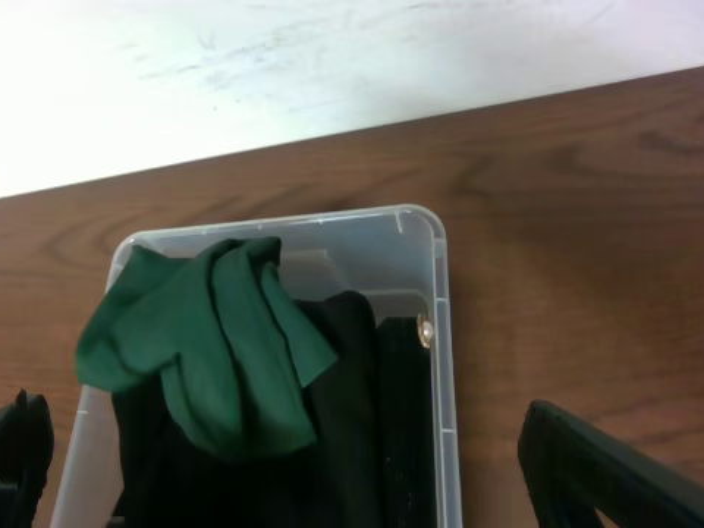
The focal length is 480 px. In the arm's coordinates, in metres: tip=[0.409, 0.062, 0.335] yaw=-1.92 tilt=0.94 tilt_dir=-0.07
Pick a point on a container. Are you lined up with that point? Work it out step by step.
Container: at (368, 250)
Spot straight below the gripper: (421, 477)
Gap right in the picture ~ -0.027 m
Gap up in the picture ~ 0.179 m
Picture right, in the arm's axes = (cos(yaw), sin(yaw)) = (cos(-1.92), sin(-1.92)) = (-0.342, -0.940)
Picture up, in the arm's axes = (-sin(yaw), cos(yaw)) = (0.940, -0.342)
Move = gap right * picture right + gap up * picture up = -0.027 * (-0.342, -0.940) + 0.179 * (0.940, -0.342) = (0.177, -0.036) m
Goal = tip + move = (0.409, 0.062) + (0.177, -0.036) = (0.586, 0.026) m
Length of the move = sqrt(0.177**2 + (-0.036)**2) = 0.181 m
Lined up (within 0.02 m)? 0.181 >= 0.02, so no
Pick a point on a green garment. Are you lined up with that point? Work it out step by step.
Green garment: at (198, 321)
Spot straight below the gripper: (421, 477)
Gap right in the picture ~ -0.127 m
Gap up in the picture ~ 0.095 m
Picture right, in the arm's axes = (cos(yaw), sin(yaw)) = (cos(-1.92), sin(-1.92)) = (-0.342, -0.940)
Picture up, in the arm's axes = (-sin(yaw), cos(yaw)) = (0.940, -0.342)
Move = gap right * picture right + gap up * picture up = -0.127 * (-0.342, -0.940) + 0.095 * (0.940, -0.342) = (0.133, 0.087) m
Goal = tip + move = (0.409, 0.062) + (0.133, 0.087) = (0.542, 0.149) m
Length of the move = sqrt(0.133**2 + 0.087**2) = 0.159 m
Lined up (within 0.02 m)? 0.159 >= 0.02, so no
